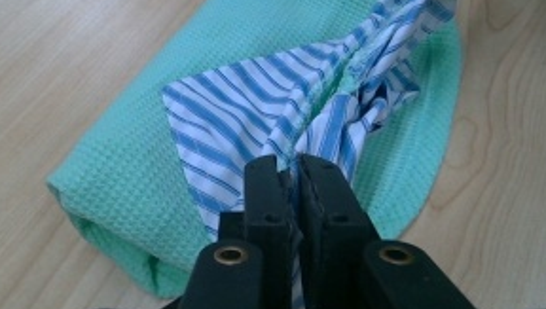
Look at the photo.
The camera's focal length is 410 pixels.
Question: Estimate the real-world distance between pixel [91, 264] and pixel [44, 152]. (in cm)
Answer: Somewhere around 5.9 cm.

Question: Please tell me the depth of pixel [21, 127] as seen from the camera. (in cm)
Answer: 18.2 cm, roughly.

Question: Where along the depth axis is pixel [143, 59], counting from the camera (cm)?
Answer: Looks like 19.9 cm.

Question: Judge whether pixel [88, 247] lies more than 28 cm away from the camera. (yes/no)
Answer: no

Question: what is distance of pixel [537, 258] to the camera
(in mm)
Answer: I'd estimate 150 mm.

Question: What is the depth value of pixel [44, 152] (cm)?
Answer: 17.6 cm from the camera.

